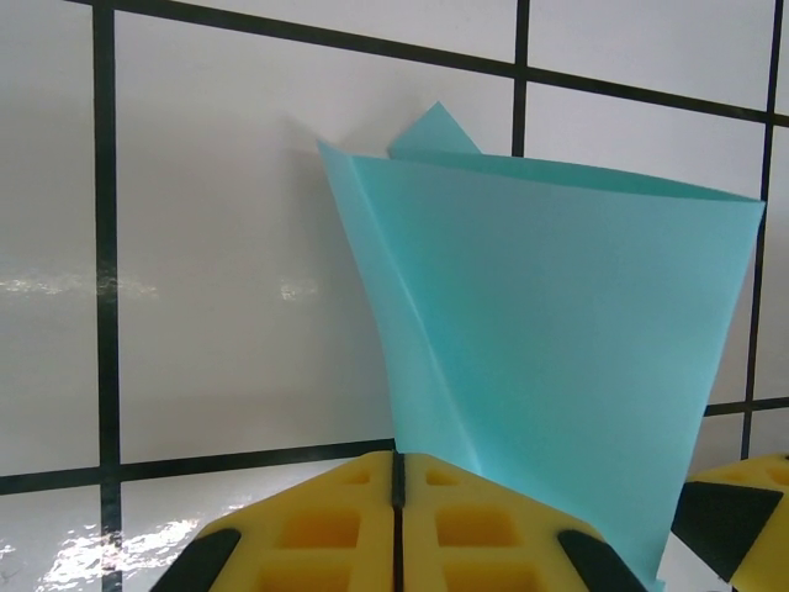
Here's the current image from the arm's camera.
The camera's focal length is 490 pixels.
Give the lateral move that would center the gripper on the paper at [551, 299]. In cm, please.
Something like 4 cm right.

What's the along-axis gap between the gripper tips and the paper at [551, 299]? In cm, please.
About 6 cm, forward only.

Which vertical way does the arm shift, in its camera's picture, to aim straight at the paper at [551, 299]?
Up.

